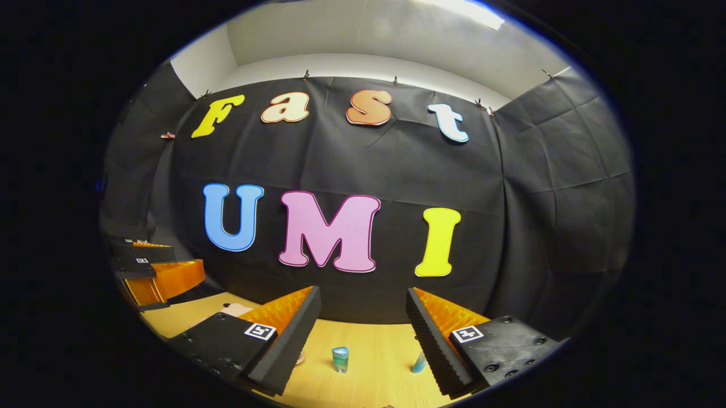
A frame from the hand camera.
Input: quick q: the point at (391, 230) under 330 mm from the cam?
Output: no
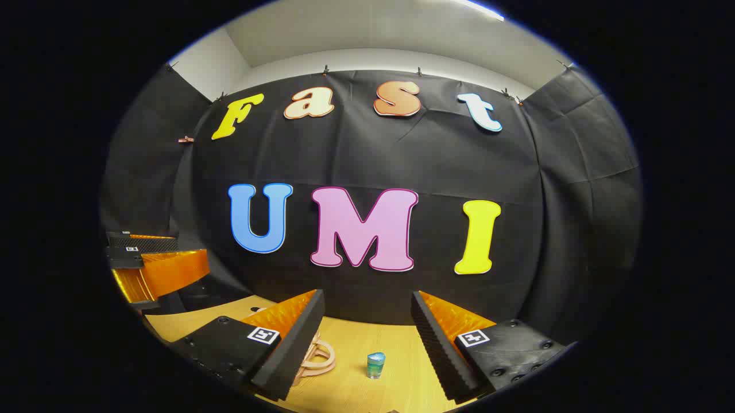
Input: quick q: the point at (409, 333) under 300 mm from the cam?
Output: no
